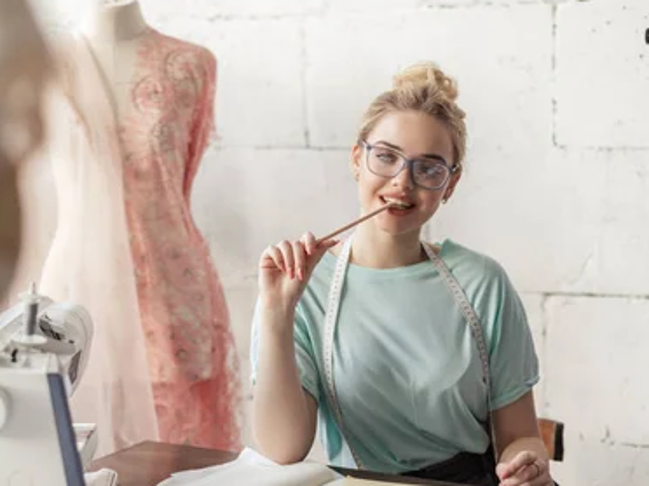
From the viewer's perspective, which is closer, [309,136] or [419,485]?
[419,485]

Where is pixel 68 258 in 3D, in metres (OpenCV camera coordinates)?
(-0.54, 0.03, 2.45)

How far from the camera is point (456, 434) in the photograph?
1.99 m

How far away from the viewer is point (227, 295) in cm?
308

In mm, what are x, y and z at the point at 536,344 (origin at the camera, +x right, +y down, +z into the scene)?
(496, 237, 2764)

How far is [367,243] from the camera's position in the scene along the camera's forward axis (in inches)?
82.5

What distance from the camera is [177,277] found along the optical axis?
254 centimetres

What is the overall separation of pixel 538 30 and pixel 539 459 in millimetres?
1272

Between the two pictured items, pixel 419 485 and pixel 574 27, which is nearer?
pixel 419 485

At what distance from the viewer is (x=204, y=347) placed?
257 cm

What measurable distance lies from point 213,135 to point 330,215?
0.40 meters

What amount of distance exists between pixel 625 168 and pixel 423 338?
0.84 m

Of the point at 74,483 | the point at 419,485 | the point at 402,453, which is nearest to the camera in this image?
the point at 74,483

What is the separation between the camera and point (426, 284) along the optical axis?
2.08m

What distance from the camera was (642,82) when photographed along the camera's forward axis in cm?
259

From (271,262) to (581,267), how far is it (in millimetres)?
1057

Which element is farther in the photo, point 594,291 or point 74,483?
point 594,291

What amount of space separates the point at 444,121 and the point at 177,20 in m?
1.23

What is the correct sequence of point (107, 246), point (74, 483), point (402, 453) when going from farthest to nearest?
point (107, 246)
point (402, 453)
point (74, 483)

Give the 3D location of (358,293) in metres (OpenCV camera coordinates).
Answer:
(0.06, 0.09, 2.07)

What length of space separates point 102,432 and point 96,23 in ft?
2.88

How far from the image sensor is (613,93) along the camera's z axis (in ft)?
8.57

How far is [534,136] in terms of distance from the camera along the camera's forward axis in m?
2.69
